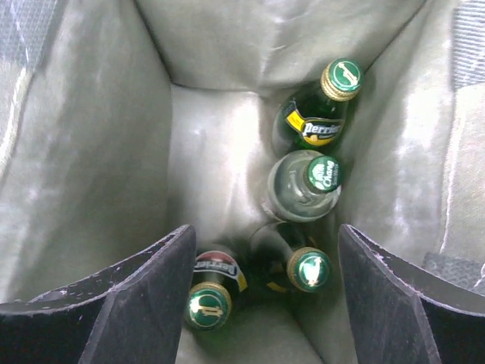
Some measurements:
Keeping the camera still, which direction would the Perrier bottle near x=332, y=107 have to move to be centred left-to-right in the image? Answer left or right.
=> Left
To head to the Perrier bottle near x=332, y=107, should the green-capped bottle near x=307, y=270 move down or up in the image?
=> Up
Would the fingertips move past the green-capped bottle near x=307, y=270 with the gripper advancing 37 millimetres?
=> Yes
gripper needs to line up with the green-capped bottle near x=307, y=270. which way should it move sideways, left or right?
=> Right
